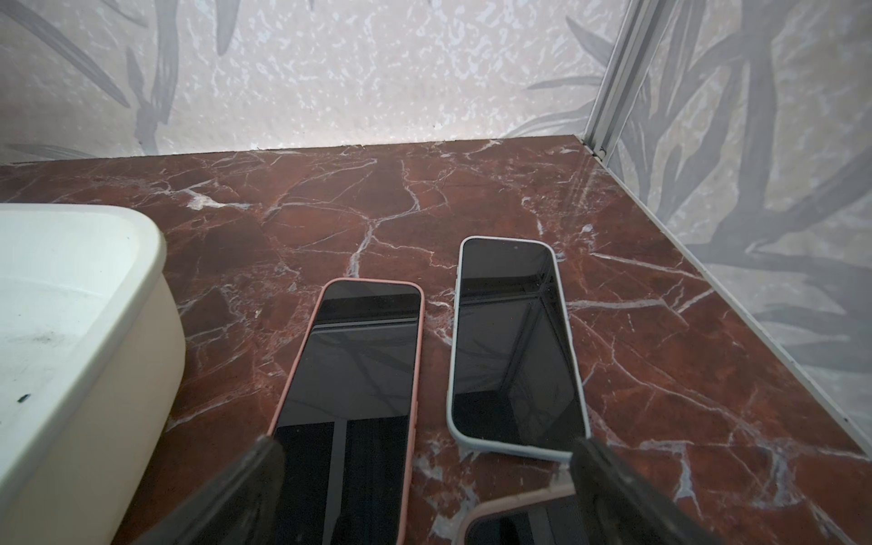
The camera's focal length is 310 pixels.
[request] Tell me the sideways distance I'd have to cover to line up with the pink-cased phone at column 413, row 407. Tell me briefly.
[reply] Should be 8mm to the left.
[request] How far does the hand need to go straight ahead to be even with the pink-cased phone at column 413, row 407? Tell me briefly.
[reply] Approx. 61mm.
